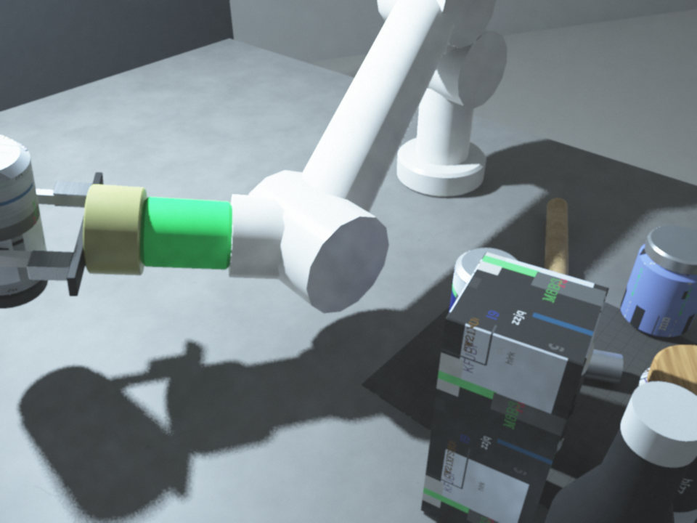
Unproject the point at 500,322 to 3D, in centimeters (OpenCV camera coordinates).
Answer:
(8.4, 3.3, 34.1)

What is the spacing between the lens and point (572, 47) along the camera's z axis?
3285 mm

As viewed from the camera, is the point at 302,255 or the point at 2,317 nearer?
the point at 302,255

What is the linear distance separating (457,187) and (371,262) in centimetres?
31.7

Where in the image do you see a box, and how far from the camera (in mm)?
(506, 389), 351 mm

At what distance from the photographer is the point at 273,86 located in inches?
44.17

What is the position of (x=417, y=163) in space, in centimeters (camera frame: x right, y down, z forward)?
(9.1, -13.0, 82.0)

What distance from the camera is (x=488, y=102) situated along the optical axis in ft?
8.891

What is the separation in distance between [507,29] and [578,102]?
0.942 m

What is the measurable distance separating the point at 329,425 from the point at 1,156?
32.6 centimetres

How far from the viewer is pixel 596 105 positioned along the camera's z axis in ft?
8.810

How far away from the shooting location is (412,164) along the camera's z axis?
81.6cm

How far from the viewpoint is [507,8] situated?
3.359 m

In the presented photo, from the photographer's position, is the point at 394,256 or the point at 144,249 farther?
the point at 394,256

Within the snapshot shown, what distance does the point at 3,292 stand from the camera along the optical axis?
0.490 metres

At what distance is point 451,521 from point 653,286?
0.295m

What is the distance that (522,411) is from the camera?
1.162ft

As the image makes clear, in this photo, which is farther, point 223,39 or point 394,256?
point 223,39
